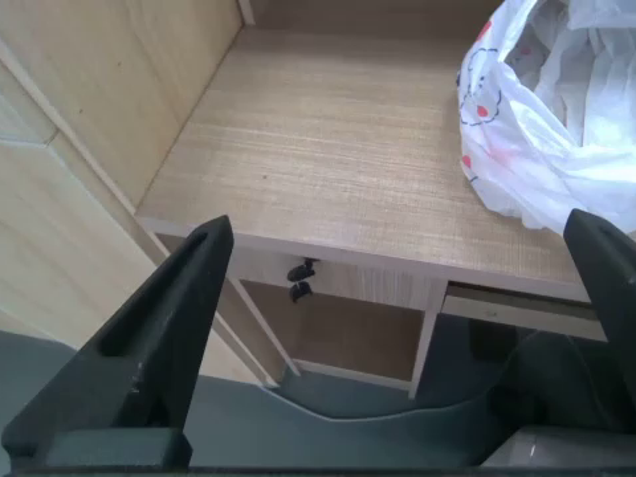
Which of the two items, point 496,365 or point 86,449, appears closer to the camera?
point 86,449

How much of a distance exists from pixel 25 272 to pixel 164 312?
26.03 inches

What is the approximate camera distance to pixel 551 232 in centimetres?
38.9

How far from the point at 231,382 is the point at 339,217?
0.795 metres

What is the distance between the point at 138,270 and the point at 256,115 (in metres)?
0.235

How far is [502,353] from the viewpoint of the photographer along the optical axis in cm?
102.1

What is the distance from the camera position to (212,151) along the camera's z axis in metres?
0.486

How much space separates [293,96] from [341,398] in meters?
0.748

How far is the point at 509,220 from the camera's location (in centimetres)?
40.0

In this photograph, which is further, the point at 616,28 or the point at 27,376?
the point at 27,376

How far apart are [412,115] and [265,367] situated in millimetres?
643

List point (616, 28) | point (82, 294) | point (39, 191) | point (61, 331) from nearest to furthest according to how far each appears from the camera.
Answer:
point (39, 191) < point (616, 28) < point (82, 294) < point (61, 331)

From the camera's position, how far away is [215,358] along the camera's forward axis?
879 mm

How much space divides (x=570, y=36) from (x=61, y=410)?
590 mm

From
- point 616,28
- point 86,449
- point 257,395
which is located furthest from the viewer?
point 257,395

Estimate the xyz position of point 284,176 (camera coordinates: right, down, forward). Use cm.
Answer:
(-3.5, -6.3, 45.6)

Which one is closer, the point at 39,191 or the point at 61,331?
the point at 39,191

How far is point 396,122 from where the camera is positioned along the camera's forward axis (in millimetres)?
483

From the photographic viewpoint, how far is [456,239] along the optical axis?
1.297 feet

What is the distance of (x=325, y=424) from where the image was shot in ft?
3.276

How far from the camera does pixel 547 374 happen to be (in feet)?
3.199

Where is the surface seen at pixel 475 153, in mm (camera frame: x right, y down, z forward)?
(142, -77, 383)

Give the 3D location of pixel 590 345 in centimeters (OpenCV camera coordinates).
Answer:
(66.3, 26.1, 99.9)
